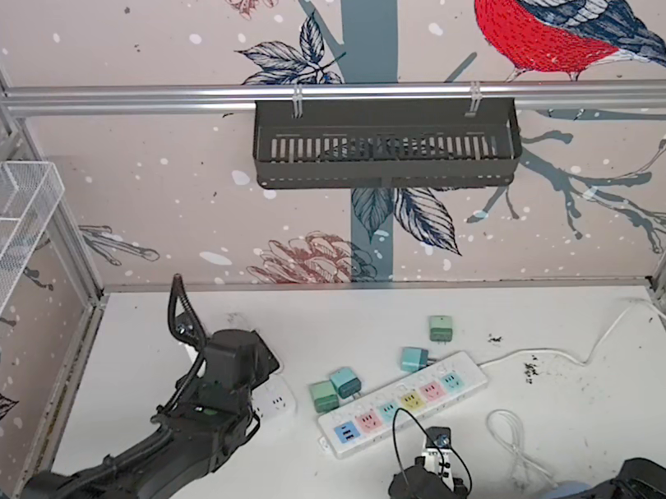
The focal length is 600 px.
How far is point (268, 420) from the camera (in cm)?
102.0
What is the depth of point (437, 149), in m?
1.075
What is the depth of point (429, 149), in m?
1.076
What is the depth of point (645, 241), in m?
1.201
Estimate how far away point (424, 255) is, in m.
1.227
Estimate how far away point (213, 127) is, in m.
1.017
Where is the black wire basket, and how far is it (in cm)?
(346, 144), 107.8 cm
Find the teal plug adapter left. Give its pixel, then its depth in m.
(347, 385), 1.053 m
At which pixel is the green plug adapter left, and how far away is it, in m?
(324, 398), 1.044 m
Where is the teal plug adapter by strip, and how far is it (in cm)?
(412, 359), 109.0 cm
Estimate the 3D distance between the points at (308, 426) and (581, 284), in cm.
66.9
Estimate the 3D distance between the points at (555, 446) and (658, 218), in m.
0.512
